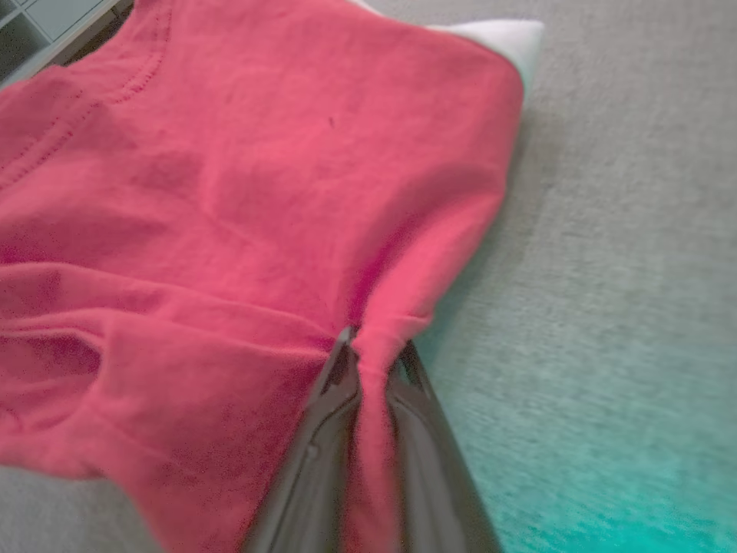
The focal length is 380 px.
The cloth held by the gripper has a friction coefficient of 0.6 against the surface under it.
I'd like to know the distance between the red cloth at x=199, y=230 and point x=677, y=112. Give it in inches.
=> 5.8 inches
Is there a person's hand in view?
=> No, there is no person's hand in view.
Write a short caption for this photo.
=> Gripper pinching a piece of fabric
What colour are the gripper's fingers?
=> The gripper's fingers are dark grey.
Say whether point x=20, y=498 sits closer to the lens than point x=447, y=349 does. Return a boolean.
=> false
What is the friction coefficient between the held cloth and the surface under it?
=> 0.6
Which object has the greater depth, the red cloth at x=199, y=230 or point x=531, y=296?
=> the red cloth at x=199, y=230
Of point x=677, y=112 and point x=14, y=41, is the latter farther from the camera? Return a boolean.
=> true
